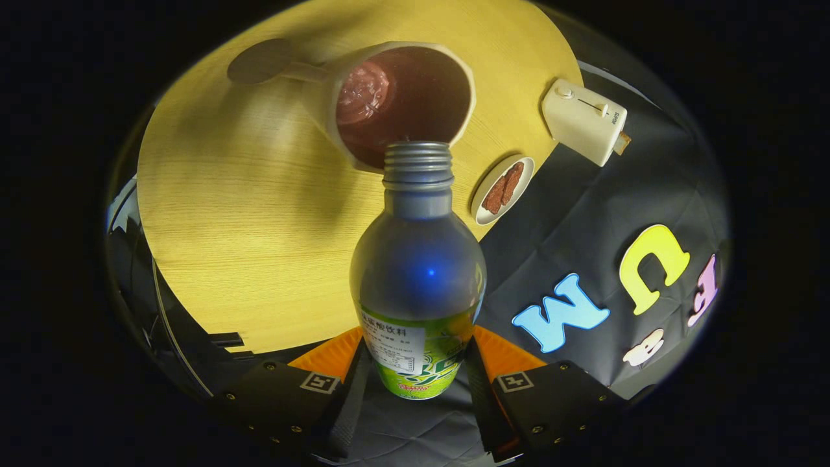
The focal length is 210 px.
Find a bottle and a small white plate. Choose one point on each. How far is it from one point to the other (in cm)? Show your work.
Bottle: at (419, 271), depth ≈ 7.5 cm
Small white plate: at (500, 169), depth ≈ 36.4 cm
Difference in the image plane ≈ 22.9 cm
Depth difference = 36.4 - 7.5 = 28.9 cm
Total distance = √(difference in the image plane² + depth difference²) = √(22.9² + 28.9²) = 36.9 cm
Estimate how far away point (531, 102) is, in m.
0.267
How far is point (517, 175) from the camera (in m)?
0.430
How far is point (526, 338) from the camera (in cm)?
68.1
